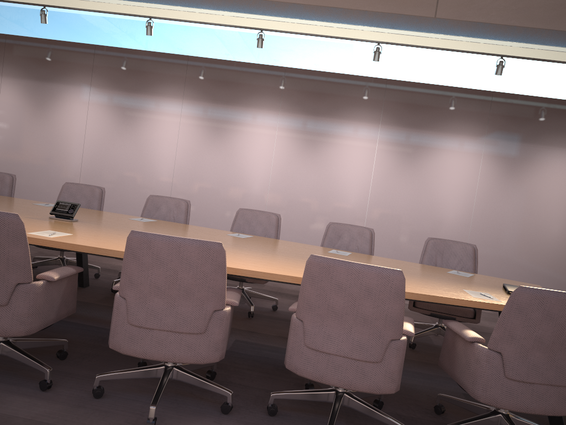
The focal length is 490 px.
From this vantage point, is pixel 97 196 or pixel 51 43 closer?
pixel 97 196

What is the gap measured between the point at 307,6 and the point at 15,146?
657cm

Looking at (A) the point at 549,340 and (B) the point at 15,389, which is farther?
(B) the point at 15,389

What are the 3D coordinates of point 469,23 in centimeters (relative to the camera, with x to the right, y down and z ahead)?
(127, -128, 333)

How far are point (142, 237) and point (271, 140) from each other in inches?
215

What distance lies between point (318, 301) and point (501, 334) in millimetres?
917

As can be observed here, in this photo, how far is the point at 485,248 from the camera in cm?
734

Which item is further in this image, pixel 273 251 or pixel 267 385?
pixel 273 251

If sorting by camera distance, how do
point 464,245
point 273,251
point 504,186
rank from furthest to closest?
point 504,186 > point 464,245 > point 273,251

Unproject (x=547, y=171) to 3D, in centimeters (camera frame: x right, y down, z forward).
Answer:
(388, -60, 720)

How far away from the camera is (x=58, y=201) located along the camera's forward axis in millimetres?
3843

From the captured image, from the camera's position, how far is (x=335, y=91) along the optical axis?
7.49m

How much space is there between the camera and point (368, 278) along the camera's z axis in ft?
7.57

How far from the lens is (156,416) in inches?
98.7

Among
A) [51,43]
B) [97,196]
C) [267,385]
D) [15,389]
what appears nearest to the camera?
[15,389]

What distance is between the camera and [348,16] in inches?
135

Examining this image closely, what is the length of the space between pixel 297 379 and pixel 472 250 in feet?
7.53

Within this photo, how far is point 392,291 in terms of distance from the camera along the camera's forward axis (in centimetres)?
232

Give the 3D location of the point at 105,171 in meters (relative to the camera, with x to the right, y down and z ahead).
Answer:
(-2.89, -0.67, 7.97)

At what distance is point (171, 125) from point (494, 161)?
4987 millimetres

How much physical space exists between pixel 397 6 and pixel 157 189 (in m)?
4.74

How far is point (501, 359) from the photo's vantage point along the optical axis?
243cm

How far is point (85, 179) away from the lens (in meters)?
8.01
